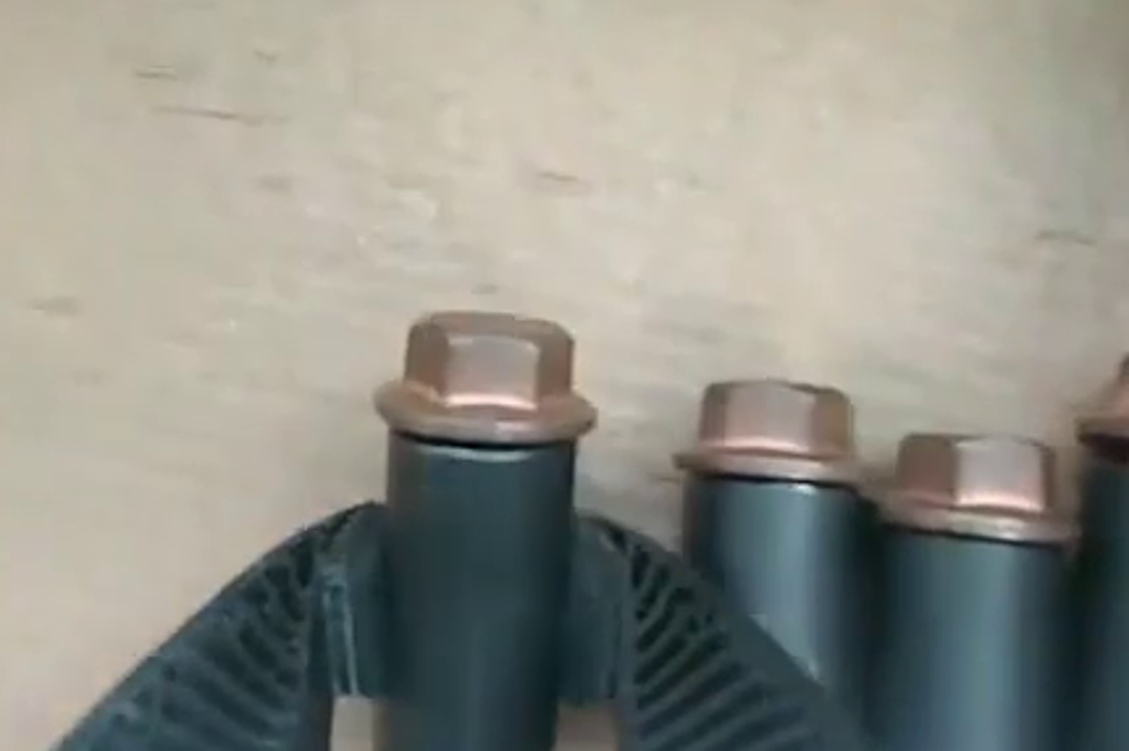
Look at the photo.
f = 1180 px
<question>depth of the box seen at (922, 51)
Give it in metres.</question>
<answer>0.147 m</answer>
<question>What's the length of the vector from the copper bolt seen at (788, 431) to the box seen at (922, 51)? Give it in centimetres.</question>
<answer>5.9 cm</answer>
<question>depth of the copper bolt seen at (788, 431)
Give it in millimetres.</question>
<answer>115 mm</answer>
